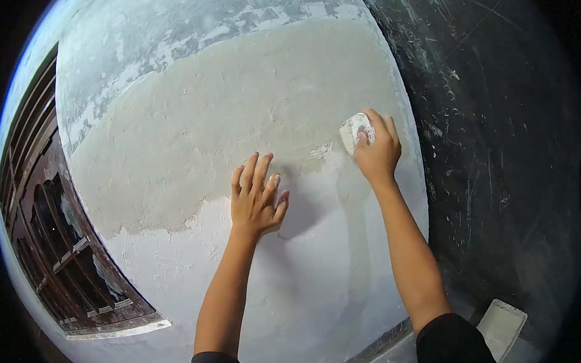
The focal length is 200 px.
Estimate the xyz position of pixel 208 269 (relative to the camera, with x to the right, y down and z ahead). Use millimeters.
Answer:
(-182, 193, 374)

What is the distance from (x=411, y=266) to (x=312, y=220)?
234mm

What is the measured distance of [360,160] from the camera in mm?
311

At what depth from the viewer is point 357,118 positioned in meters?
0.34

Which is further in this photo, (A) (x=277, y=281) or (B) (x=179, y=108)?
(A) (x=277, y=281)

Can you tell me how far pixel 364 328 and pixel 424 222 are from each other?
502 mm

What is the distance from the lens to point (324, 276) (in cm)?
46.6

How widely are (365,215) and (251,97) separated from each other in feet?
1.26

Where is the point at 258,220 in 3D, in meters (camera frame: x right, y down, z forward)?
(-0.057, 0.071, 0.343)

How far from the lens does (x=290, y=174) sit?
1.292ft

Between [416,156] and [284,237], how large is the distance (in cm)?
43.7

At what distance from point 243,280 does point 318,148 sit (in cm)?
29.3

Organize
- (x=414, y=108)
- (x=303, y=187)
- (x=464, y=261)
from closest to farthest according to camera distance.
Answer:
(x=303, y=187)
(x=414, y=108)
(x=464, y=261)

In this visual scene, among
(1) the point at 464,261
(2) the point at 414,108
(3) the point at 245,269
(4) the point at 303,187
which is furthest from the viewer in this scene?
(1) the point at 464,261

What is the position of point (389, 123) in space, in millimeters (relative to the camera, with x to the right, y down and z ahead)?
(172, -103, 301)

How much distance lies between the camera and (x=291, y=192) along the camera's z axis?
1.306ft

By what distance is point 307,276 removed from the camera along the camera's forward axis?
45.0cm

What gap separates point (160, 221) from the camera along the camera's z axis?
33.0 centimetres

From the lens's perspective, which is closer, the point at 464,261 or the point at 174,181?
the point at 174,181

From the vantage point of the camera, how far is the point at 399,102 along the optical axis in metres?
0.44

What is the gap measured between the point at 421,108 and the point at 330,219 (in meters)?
0.48

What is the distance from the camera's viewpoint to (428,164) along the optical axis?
0.63m

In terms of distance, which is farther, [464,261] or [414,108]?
[464,261]
